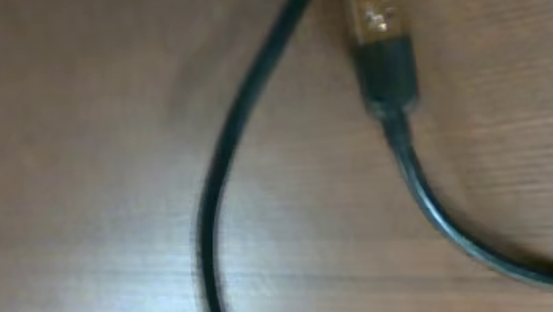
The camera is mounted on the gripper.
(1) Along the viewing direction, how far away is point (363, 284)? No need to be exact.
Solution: Somewhere near 0.18 m.
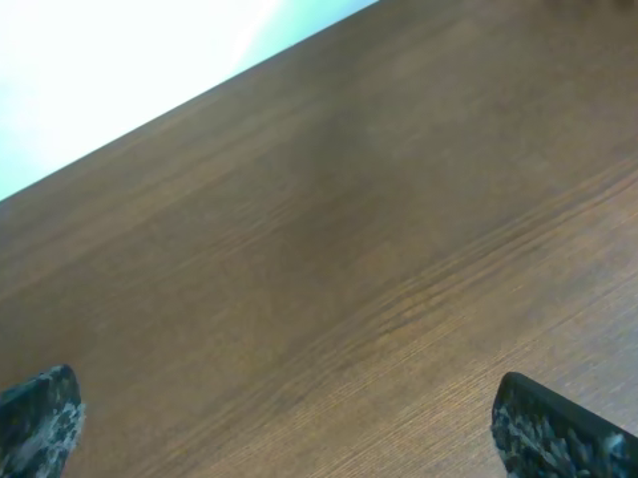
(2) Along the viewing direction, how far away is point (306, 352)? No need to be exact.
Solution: Somewhere near 0.41 m.
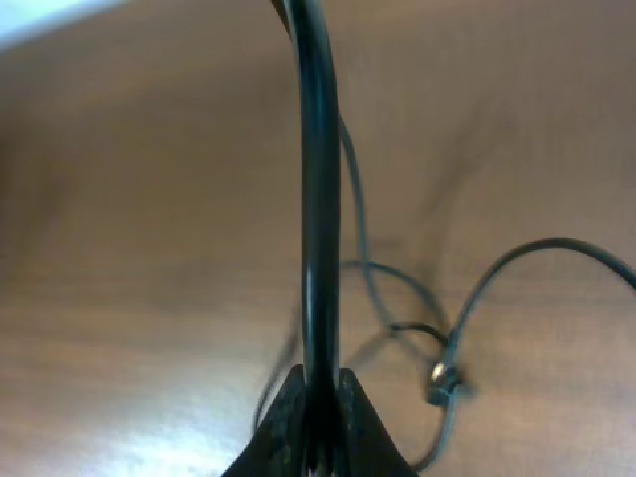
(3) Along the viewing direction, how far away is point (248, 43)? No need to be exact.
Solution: Somewhere near 0.49 m.
